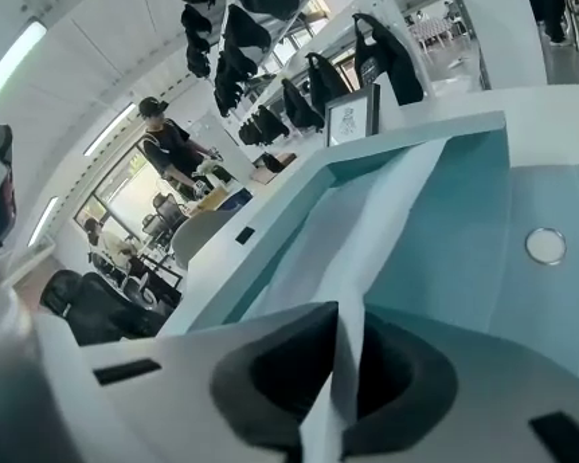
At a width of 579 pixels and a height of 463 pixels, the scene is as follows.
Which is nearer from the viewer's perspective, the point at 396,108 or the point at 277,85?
the point at 396,108

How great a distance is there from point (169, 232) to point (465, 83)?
13.663ft

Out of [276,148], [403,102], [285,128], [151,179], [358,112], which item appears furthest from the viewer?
[151,179]

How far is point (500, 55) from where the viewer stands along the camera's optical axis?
0.949 feet

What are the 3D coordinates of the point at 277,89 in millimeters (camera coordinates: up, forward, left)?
(678, 850, 88)

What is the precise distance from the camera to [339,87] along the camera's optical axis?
0.50m

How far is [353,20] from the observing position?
0.31 meters

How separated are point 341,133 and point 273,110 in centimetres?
100.0

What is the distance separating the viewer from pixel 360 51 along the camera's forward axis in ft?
1.11

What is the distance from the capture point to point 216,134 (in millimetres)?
4374

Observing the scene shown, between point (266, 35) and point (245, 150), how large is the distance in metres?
4.36

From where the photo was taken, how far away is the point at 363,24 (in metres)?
0.29

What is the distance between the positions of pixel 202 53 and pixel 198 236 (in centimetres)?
137.0

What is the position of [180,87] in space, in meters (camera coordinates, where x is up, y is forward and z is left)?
(3.111, 3.858, 2.660)

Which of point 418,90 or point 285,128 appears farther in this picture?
point 285,128

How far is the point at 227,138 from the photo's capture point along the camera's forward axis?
4.49 metres

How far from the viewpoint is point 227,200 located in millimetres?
1377

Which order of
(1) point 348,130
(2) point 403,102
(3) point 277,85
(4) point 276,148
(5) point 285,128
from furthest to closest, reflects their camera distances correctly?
(4) point 276,148 → (5) point 285,128 → (3) point 277,85 → (2) point 403,102 → (1) point 348,130

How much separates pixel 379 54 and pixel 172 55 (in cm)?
395.9

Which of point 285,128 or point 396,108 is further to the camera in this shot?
point 285,128

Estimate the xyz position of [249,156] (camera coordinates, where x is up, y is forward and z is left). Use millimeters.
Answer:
(1783, 4761, 1021)

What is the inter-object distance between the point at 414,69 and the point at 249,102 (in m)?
1.69

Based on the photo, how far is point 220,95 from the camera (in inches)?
53.24
